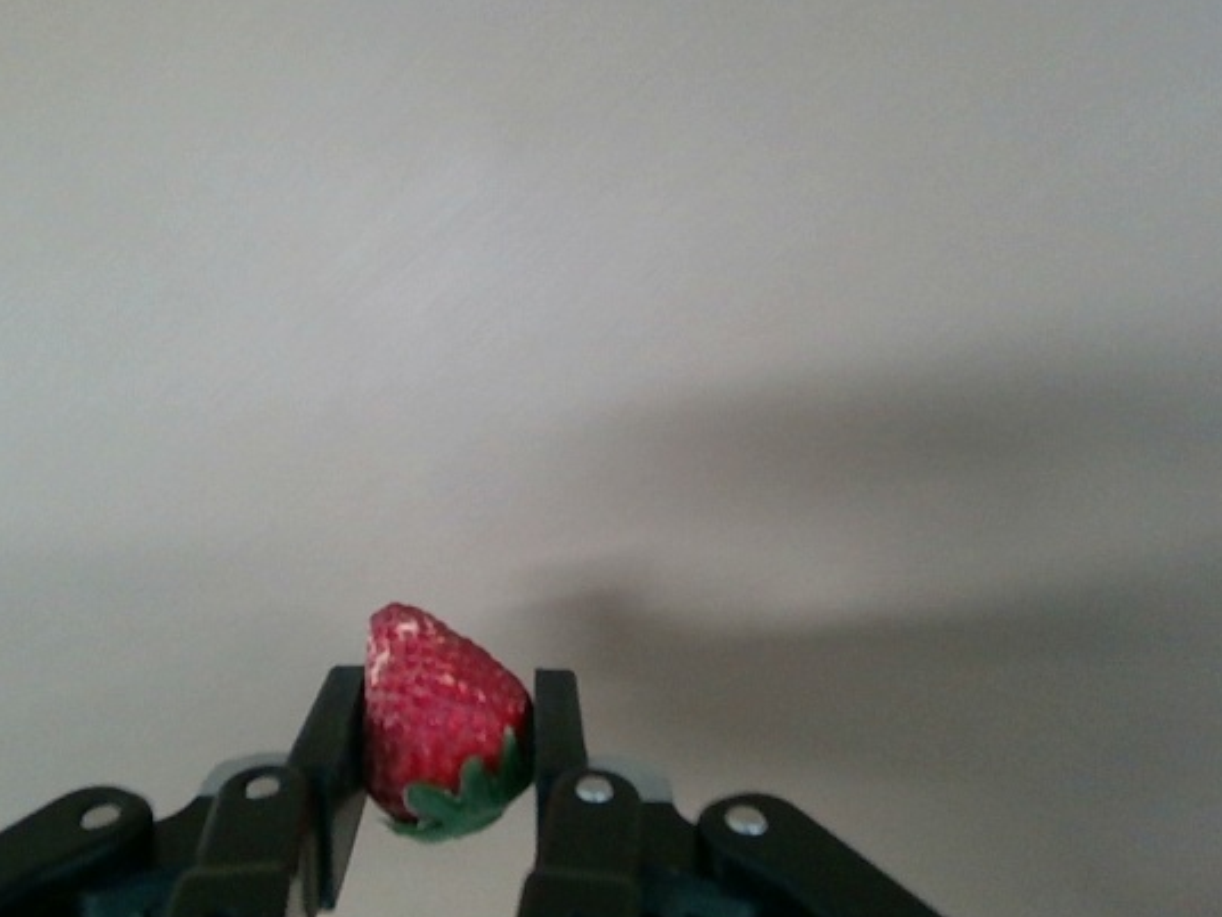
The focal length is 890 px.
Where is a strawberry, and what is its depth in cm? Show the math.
Position in the image: (438, 733)
Opposite edges: (447, 626), (447, 838)
Apparent span = 838 - 626 = 212 px
Actual span ≈ 3.3 cm
Distance = focal length * actual span / apparent span = 890 * 3.3 / 212 = 13.9 cm
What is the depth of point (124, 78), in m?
0.223
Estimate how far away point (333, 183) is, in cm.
21.5
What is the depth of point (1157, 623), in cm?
18.9
